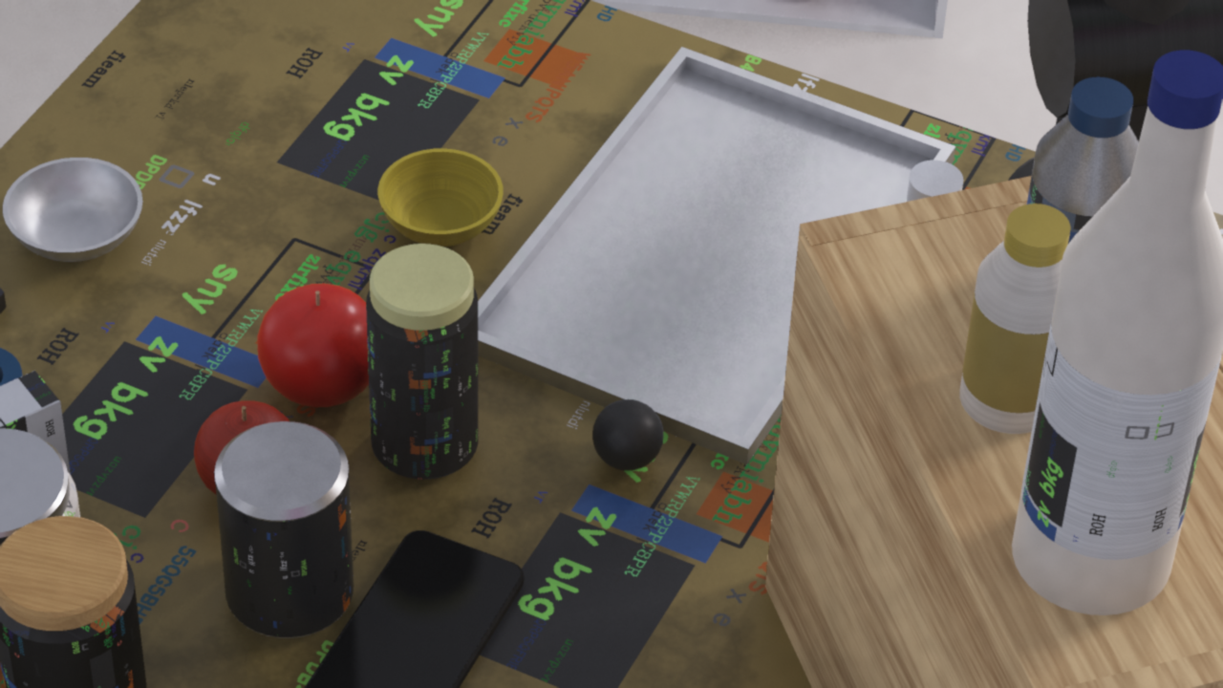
Estimate depth: the ball near (628, 435).
1.92 m
Tell me how far it is between the bowl near (73, 208) and the surface at (909, 687).
0.71 m
Looking at this photo, would you say the can near (285, 528) is nearer to the camera than the tray near (692, 249)?
Yes
I'm trying to figure out if the bowl near (73, 208) or the surface at (1162, 68) is closer to the camera. Which?
The surface at (1162, 68)
How far back from the lens is the surface at (856, 320)?
1.65 m
what depth is the surface at (515, 183) at
2.13 m
